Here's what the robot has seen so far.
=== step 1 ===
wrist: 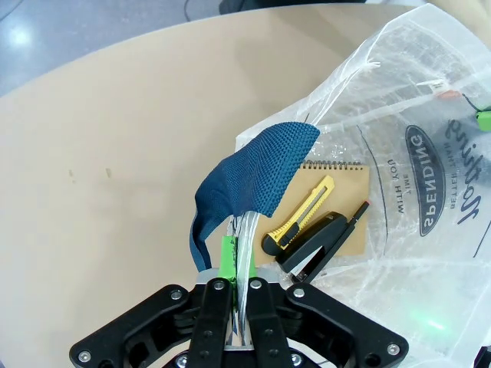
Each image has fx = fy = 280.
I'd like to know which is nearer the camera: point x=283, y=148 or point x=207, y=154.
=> point x=283, y=148
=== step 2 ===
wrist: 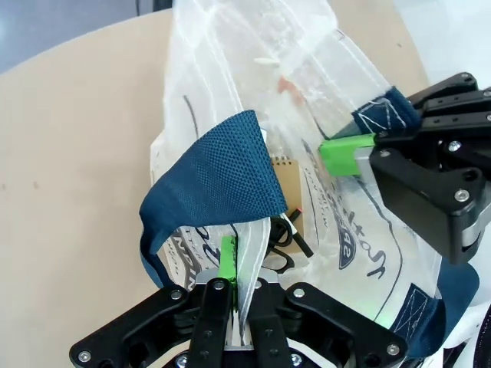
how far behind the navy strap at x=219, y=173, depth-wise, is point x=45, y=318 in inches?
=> 8.2 inches
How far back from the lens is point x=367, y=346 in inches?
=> 2.9 inches
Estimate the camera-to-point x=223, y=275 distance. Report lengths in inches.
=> 4.7 inches
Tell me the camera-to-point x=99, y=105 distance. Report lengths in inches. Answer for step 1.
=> 14.8 inches
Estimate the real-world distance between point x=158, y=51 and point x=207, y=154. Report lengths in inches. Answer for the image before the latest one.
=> 7.6 inches
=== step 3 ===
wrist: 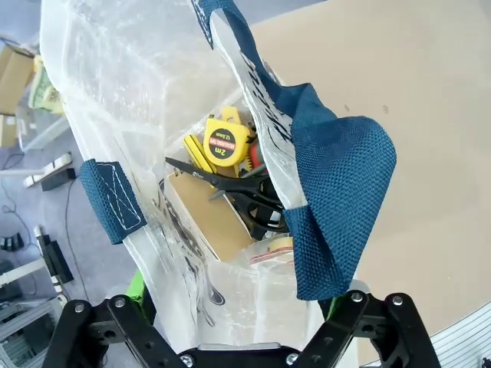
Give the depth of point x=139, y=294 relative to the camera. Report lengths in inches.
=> 4.1 inches
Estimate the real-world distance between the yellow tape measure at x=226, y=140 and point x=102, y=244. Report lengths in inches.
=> 53.9 inches
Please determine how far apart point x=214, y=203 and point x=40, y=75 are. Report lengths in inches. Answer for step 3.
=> 53.6 inches
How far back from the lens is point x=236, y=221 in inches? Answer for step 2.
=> 4.3 inches
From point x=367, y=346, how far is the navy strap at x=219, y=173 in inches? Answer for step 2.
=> 3.2 inches
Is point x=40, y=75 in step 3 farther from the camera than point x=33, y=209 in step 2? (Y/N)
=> Y
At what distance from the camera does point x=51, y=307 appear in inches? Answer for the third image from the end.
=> 13.0 inches
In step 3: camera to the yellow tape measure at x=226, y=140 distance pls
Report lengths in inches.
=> 15.0 inches
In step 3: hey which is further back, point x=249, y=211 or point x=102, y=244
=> point x=102, y=244
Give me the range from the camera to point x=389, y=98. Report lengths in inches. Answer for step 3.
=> 14.7 inches
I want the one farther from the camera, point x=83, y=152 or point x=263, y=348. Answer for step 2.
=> point x=83, y=152
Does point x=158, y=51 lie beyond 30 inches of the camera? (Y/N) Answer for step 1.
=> N
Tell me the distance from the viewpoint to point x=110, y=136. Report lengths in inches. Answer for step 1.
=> 14.8 inches
